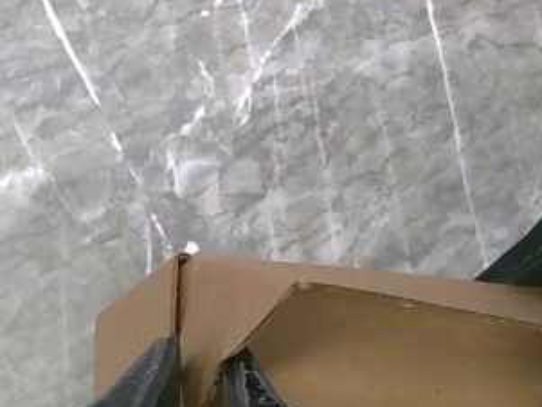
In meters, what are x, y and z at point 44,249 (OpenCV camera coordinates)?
(-0.090, 0.018, 0.273)

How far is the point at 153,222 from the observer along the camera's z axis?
29.2cm

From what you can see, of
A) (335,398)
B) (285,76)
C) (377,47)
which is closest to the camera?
(335,398)

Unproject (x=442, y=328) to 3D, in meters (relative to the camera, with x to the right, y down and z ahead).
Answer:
(0.044, 0.033, 0.183)

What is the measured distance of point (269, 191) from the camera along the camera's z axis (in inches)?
12.39

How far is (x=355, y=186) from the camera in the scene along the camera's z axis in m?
0.330

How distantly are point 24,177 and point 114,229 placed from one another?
42 millimetres

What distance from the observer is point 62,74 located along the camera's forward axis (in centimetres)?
30.8

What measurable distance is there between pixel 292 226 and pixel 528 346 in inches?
5.38

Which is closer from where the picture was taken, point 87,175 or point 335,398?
point 335,398

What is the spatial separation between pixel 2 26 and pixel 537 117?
0.269 metres

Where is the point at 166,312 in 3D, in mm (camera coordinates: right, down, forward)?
(-26, 27, 172)

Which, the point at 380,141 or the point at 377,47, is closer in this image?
the point at 380,141

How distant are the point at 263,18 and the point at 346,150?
0.078 metres

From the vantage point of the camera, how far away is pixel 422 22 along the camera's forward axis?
1.270ft

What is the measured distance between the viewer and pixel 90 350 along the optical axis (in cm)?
26.1

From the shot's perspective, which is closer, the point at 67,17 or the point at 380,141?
the point at 67,17

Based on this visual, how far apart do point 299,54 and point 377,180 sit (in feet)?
0.240

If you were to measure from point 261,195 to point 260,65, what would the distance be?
0.224ft

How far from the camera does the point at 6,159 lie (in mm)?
284

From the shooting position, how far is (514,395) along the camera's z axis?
18.8 cm

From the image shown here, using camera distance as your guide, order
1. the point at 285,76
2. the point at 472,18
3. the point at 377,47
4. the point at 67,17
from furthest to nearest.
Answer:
the point at 472,18 → the point at 377,47 → the point at 285,76 → the point at 67,17

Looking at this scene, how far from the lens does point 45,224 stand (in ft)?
0.910
